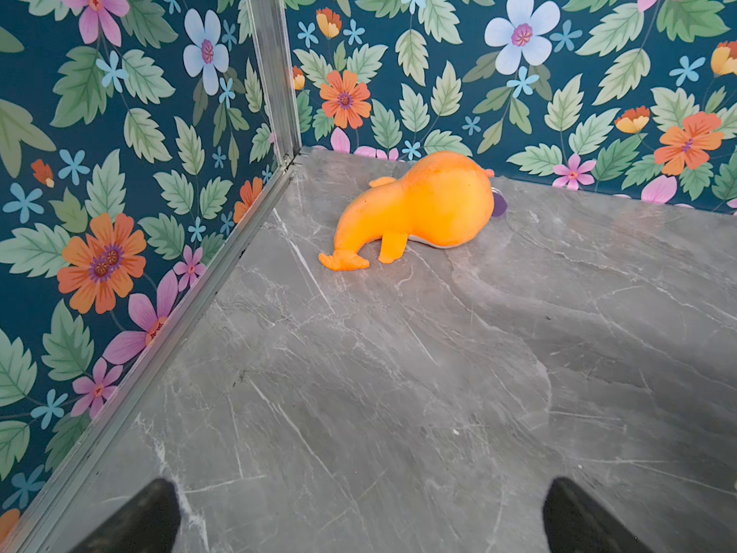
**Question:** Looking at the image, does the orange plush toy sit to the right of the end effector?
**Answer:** yep

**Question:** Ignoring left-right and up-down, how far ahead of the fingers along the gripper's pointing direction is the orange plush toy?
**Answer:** 36.8 centimetres

